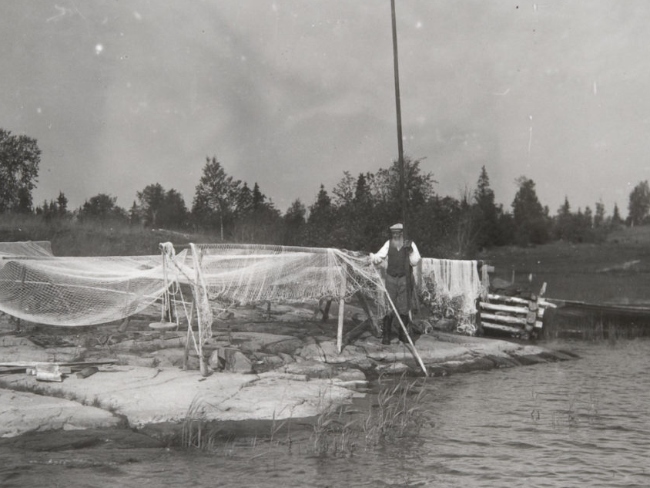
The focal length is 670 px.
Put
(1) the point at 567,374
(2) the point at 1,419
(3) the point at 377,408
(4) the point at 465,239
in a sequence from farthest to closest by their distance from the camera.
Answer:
1. (4) the point at 465,239
2. (1) the point at 567,374
3. (3) the point at 377,408
4. (2) the point at 1,419

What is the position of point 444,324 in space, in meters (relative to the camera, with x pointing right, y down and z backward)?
(3.18, 2.15, -17.95)

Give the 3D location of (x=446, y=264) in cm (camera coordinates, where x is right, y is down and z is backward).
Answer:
(316, 52, -1759)

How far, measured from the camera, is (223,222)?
162ft

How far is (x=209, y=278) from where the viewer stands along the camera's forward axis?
418 inches

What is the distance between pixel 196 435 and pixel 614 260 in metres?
49.1

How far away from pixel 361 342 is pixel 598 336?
35.1 ft

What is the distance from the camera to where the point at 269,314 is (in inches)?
583

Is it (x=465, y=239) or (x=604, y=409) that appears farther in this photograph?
(x=465, y=239)

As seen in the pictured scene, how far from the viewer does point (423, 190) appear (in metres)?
30.7

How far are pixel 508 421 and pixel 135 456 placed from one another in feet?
15.6

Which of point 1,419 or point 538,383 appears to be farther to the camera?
point 538,383

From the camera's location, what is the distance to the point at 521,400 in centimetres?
1013

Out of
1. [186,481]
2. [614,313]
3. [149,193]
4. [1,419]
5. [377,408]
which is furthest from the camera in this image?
[149,193]

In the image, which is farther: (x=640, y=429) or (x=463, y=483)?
(x=640, y=429)

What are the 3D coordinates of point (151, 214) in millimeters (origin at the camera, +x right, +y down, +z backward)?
(-14129, -2381, -54744)

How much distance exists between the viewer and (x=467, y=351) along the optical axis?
45.0 feet

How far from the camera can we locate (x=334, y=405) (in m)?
9.08

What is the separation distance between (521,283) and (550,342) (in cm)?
1925

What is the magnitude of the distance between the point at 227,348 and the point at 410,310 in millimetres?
3606

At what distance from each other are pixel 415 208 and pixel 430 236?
2.04 meters

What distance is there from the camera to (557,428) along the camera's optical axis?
8.40m

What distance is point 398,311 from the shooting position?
1276 centimetres
